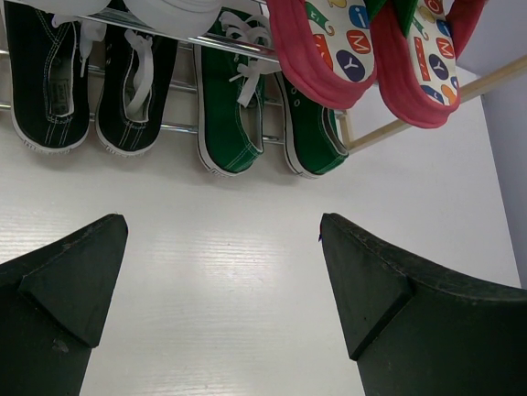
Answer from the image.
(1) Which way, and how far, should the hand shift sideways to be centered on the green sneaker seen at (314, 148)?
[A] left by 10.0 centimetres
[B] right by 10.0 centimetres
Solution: [B] right by 10.0 centimetres
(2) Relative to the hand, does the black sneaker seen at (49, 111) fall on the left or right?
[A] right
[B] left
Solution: [B] left
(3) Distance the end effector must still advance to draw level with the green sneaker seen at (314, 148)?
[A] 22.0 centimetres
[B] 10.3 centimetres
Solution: [A] 22.0 centimetres
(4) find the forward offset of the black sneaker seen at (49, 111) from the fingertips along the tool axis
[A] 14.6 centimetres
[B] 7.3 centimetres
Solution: [A] 14.6 centimetres
